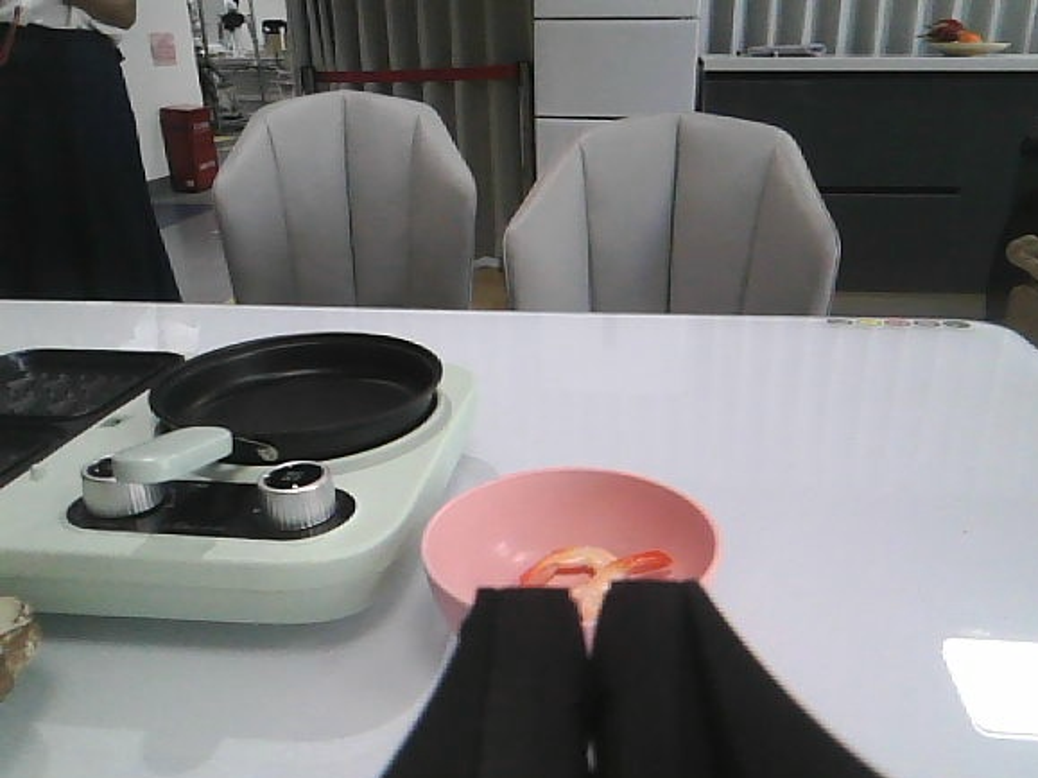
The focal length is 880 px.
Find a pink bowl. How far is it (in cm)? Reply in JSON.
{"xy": [504, 524], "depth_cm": 43.8}
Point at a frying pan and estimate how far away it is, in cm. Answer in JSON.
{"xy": [325, 395], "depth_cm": 55.7}
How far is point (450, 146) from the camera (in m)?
1.73
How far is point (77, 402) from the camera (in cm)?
55.4
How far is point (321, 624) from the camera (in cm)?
42.9
